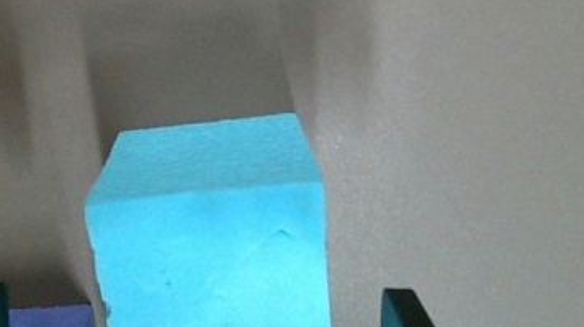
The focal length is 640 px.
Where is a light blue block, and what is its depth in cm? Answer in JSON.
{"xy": [206, 211], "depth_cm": 15.1}
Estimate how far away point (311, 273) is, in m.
0.155
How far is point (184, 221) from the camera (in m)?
0.151
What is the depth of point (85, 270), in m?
0.219
